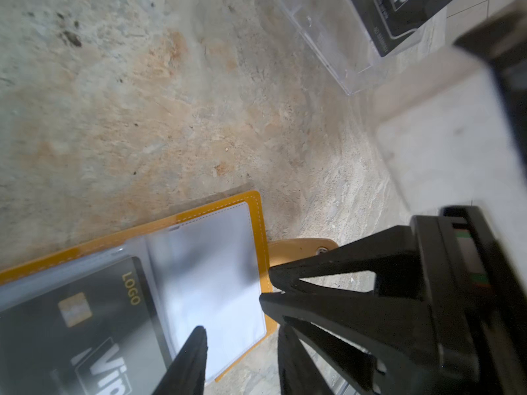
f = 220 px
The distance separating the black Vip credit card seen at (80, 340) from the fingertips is 2.7 in.
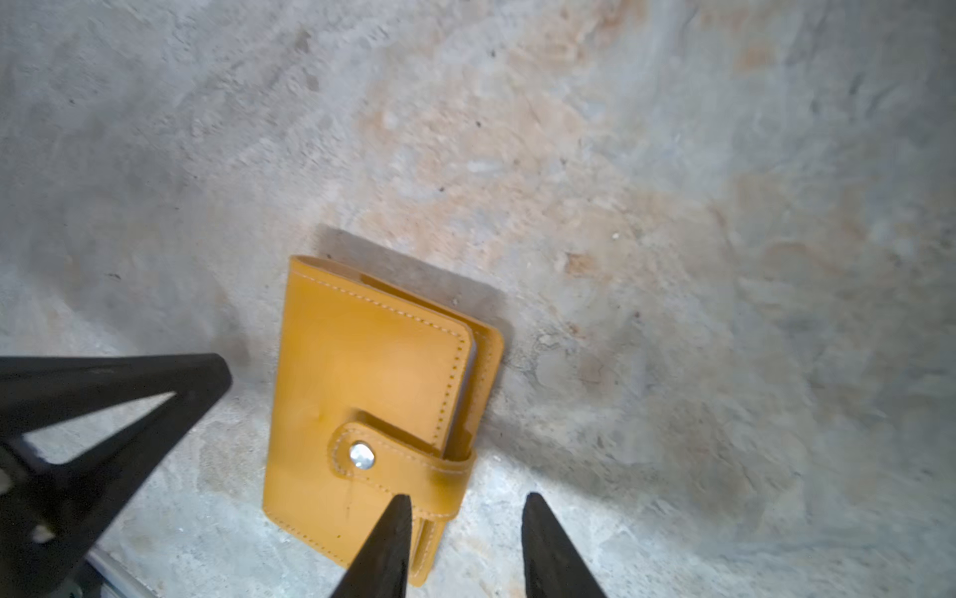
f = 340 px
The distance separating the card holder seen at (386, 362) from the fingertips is 1.9 in.
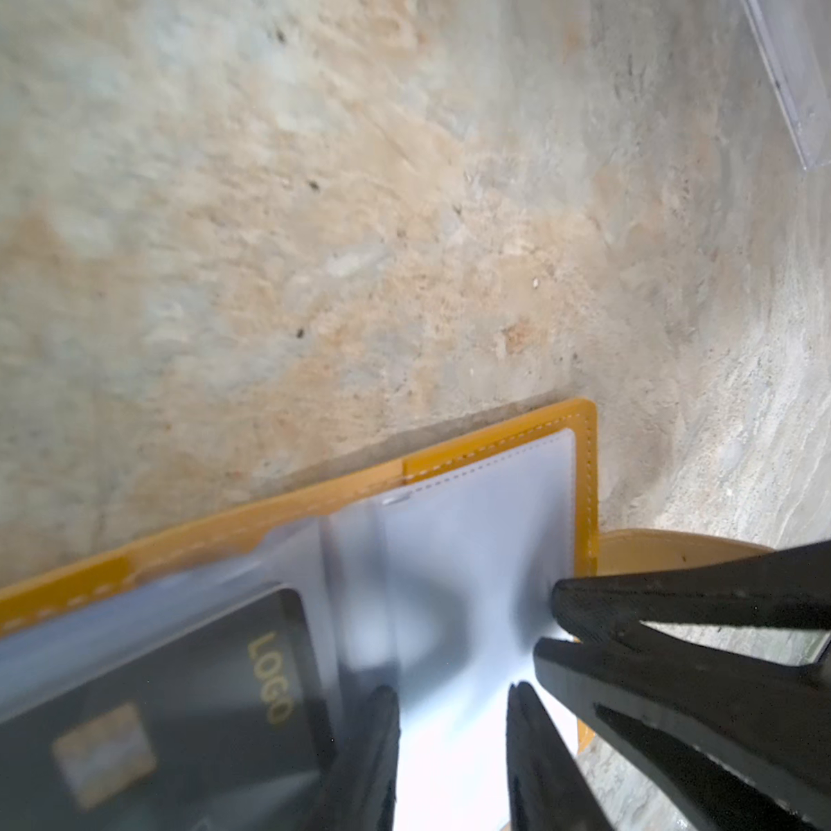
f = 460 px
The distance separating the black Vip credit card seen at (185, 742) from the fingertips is 1.9 in.
